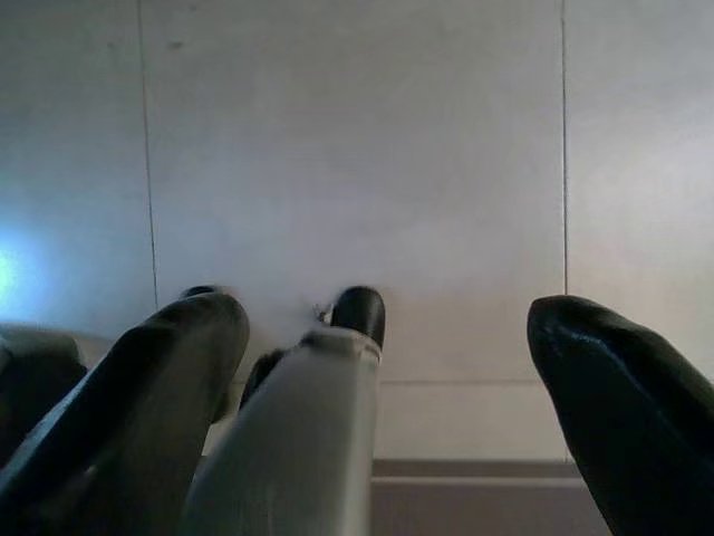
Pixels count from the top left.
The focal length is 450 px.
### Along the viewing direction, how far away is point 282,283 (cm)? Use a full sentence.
The distance between the camera and point 282,283 comes out to 66.5 cm.

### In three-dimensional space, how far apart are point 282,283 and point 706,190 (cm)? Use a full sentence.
Point 282,283 and point 706,190 are 58.6 cm apart.

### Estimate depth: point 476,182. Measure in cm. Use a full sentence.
The distance between the camera and point 476,182 comes out to 61.5 cm.

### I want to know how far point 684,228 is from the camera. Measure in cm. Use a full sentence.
The z-distance from the camera to point 684,228 is 59.6 cm.

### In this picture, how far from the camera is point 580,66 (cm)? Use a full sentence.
Measured from the camera, point 580,66 is 58.8 cm away.

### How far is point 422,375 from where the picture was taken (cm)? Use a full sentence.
The distance between the camera and point 422,375 comes out to 66.4 cm.

